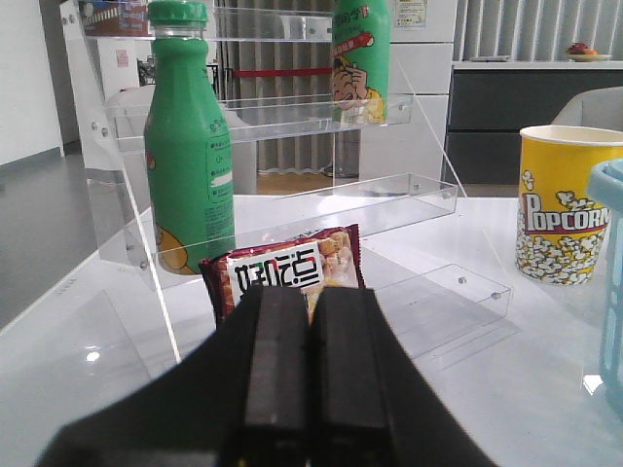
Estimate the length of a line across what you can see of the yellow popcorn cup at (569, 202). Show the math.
Real span ≈ 19.2 cm
Opposite edges: (566, 284), (572, 127)
Span in the image = √((572 − 566)² + (284 − 127)²) = 157 px
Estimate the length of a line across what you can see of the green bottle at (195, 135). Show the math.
Real span ≈ 6.4 cm
Opposite edges: (144, 138), (231, 134)
Span in the image = √((231 − 144)² + (138 − 134)²) = 87 px
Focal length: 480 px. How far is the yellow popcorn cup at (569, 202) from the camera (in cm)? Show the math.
Distance from the camera = focal length × real span / span in the image = 480 × 19.2 / 157 = 58.7 cm
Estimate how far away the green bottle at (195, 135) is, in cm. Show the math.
Distance from the camera = focal length × real span / span in the image = 480 × 6.4 / 87 = 35.3 cm
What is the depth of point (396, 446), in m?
0.066
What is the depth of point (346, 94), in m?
0.530
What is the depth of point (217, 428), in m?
0.065
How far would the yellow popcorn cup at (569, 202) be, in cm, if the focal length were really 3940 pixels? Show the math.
Distance from the camera = focal length × real span / span in the image = 3940 × 19.2 / 157 = 481.8 cm
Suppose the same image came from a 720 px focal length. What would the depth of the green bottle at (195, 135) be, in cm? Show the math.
Distance from the camera = focal length × real span / span in the image = 720 × 6.4 / 87 = 53.0 cm
